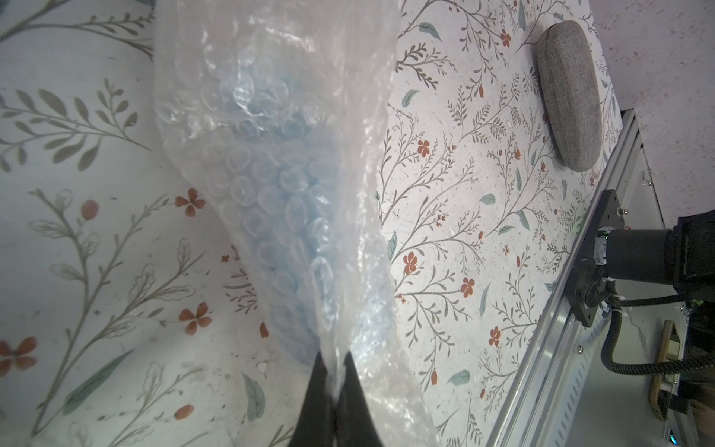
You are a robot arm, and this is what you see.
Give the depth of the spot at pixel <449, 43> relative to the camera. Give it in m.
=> 0.221 m
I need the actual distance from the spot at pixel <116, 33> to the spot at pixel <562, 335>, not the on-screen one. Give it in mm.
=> 471 mm
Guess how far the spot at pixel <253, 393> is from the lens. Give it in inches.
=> 5.2 in
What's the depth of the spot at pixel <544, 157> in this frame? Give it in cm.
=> 30.2 cm
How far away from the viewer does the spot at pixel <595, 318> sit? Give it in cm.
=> 34.7 cm
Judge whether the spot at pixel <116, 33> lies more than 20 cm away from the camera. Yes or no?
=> no
